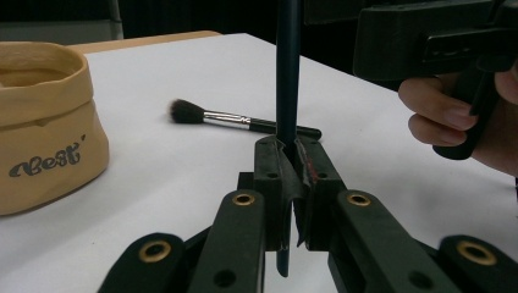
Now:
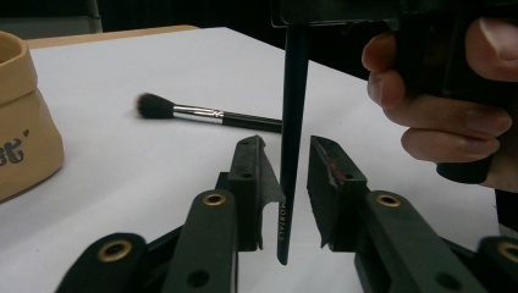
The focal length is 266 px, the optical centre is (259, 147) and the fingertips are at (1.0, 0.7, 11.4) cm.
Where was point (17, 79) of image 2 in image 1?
[78, 91]
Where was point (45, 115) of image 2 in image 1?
[97, 122]
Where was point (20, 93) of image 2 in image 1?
[79, 103]
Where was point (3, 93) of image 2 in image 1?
[68, 103]
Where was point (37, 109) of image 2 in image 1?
[91, 117]
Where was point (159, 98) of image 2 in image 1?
[190, 104]
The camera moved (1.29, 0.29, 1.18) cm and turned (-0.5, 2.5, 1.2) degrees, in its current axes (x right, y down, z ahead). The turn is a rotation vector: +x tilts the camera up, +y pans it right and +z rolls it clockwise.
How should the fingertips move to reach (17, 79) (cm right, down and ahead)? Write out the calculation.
In image 1: (78, 91)
Lens distortion: small
Corrected for the turn = (78, 91) rotated by (0.5, -2.5, -1.2) degrees = (59, 91)
Disparity in x = 59 - 17 = 42 px
Pixels from centre = 59 - 259 = -200 px
Depth = (focal length × move right - pixels from centre × move ahead) / disparity = (266 × 1.29 - (-200) × 1.18) / 42 = (343.14 - (-236)) / 42 = 579.14 / 42 = 13.8 cm
Right of the camera = (x - centre x) × depth / focal length = (17 - 259) × 13.8 / 266 = -12.6 cm
Down from the camera = (y - centre y) × depth / focal length = (79 - 147) × 13.8 / 266 = -3.5 cm
From the fingertips = (right, down, depth) - fingertips = (-12.6, -3.5, 13.8) - (1.0, 0.7, 11.4) = (-13.6, -4.2, 2.4) cm
Between the fingers? no
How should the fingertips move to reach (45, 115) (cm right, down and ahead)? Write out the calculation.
In image 1: (97, 122)
Lens distortion: small
Corrected for the turn = (97, 122) rotated by (0.5, -2.5, -1.2) degrees = (80, 123)
Disparity in x = 80 - 45 = 35 px
Pixels from centre = 80 - 259 = -179 px
Depth = (focal length × move right - pixels from centre × move ahead) / disparity = (266 × 1.29 - (-179) × 1.18) / 35 = (343.14 - (-211.22)) / 35 = 554.36 / 35 = 15.8 cm
Right of the camera = (x - centre x) × depth / focal length = (45 - 259) × 15.8 / 266 = -12.7 cm
Down from the camera = (y - centre y) × depth / focal length = (115 - 147) × 15.8 / 266 = -1.9 cm
From the fingertips = (right, down, depth) - fingertips = (-12.7, -1.9, 15.8) - (1.0, 0.7, 11.4) = (-13.7, -2.6, 4.4) cm
Between the fingers? no
